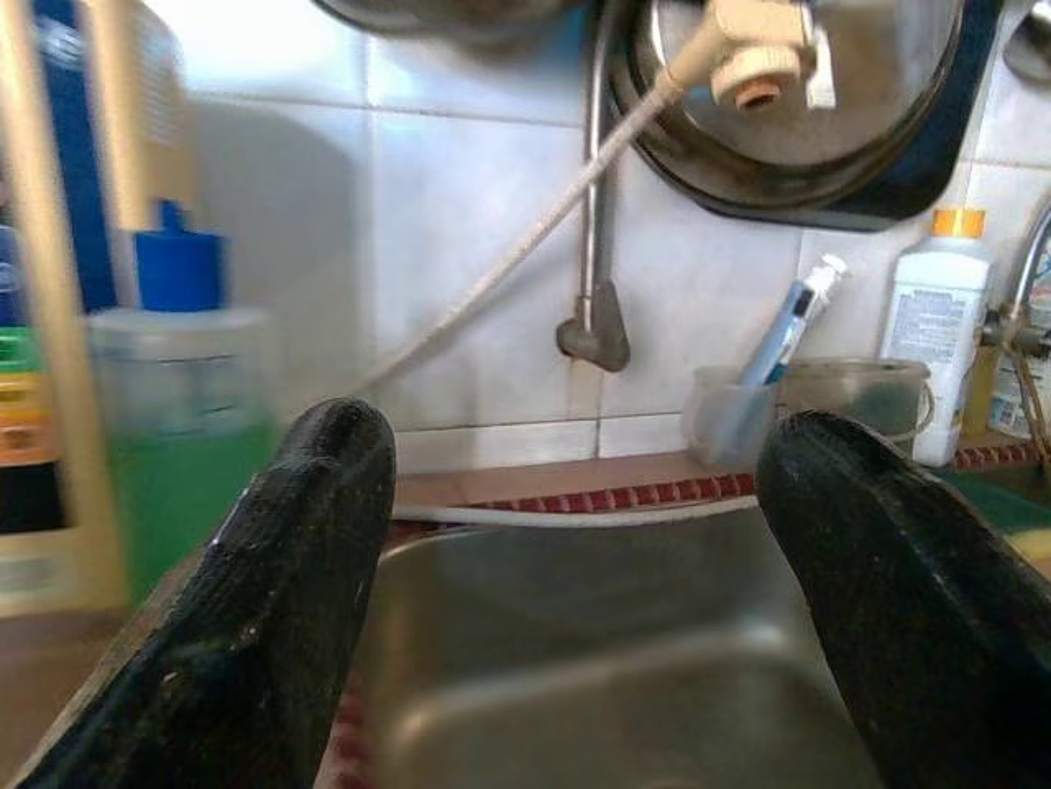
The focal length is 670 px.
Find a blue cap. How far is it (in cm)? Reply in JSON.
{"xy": [181, 262], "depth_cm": 22.5}
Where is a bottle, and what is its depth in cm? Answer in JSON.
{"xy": [940, 296], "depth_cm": 57.2}
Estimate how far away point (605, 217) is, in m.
0.53
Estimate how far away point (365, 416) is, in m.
0.10
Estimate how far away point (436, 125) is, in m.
0.47
